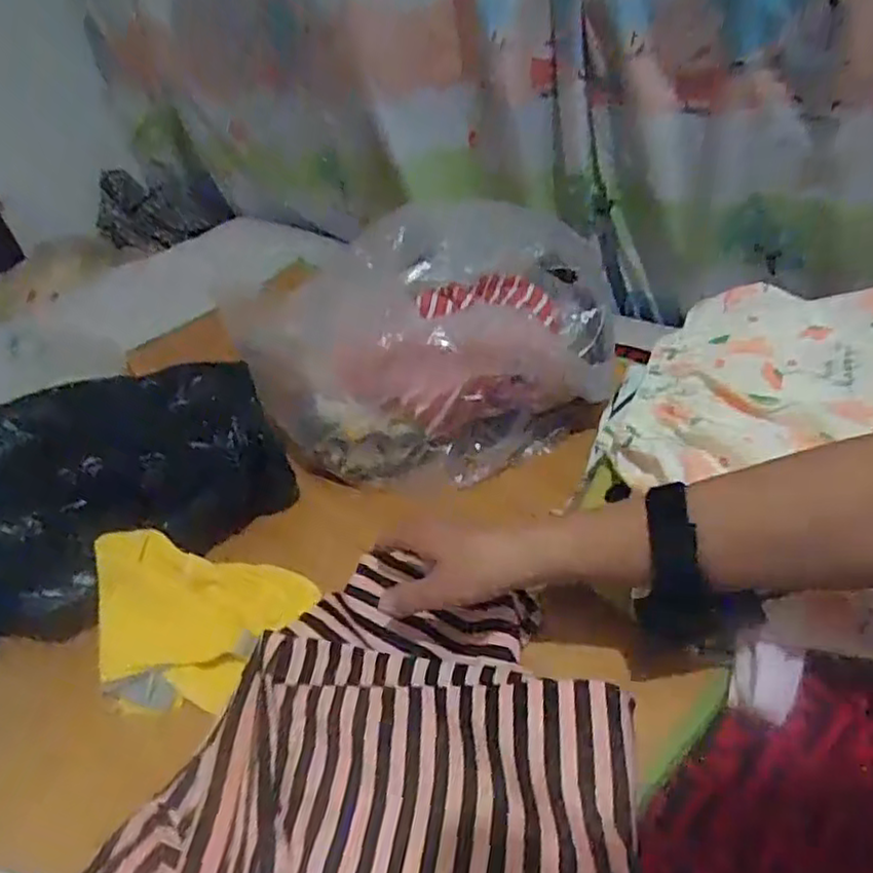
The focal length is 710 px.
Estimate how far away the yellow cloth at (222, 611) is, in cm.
53.8
